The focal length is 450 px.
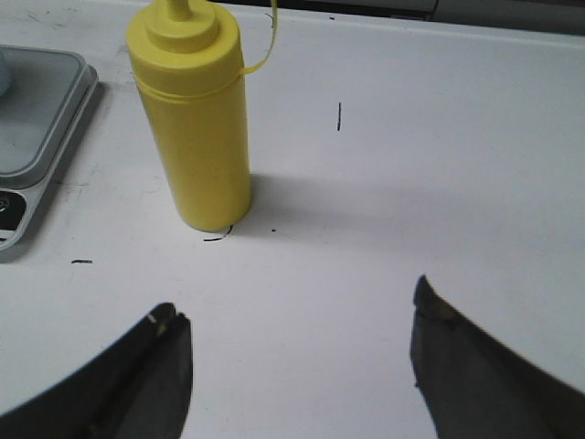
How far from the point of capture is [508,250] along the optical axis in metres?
0.37

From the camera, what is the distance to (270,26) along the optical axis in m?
0.51

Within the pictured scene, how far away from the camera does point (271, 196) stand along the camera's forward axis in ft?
1.27

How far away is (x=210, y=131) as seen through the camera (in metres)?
0.27

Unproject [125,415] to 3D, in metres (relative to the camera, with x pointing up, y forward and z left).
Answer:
(-0.035, 0.078, 0.028)

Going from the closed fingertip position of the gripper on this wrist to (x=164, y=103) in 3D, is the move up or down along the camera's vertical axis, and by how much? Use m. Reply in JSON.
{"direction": "up", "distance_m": 0.089}

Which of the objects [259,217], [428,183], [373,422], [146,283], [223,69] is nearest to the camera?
[223,69]

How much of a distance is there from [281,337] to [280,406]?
0.04 meters

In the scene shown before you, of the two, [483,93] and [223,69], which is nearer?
[223,69]

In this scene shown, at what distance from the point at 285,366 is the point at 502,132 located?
0.30 metres

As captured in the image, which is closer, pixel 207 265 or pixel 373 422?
pixel 373 422

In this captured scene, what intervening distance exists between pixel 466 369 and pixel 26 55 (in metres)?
0.46

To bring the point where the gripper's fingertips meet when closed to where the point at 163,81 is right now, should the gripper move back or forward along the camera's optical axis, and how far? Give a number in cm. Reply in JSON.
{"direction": "forward", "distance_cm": 12.0}

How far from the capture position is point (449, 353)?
0.09 m

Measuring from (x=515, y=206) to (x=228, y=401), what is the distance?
28.3 centimetres

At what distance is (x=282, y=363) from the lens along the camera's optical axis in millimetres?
310

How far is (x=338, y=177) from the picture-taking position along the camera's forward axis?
401 mm

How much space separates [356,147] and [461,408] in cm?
35.0

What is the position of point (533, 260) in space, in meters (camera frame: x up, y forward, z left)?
(-0.041, 0.362, -0.194)

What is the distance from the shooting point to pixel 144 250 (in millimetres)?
353

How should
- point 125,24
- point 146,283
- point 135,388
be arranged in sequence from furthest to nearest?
point 125,24
point 146,283
point 135,388

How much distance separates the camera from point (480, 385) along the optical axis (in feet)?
0.25

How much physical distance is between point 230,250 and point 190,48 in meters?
0.17

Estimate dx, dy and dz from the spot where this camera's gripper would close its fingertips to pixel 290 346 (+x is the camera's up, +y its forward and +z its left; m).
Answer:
(-0.064, 0.200, 0.003)

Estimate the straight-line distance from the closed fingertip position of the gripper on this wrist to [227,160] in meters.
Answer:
0.20

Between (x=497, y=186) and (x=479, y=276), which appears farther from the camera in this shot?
(x=497, y=186)

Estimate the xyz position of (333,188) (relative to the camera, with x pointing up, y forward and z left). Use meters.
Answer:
(0.018, 0.394, -0.038)
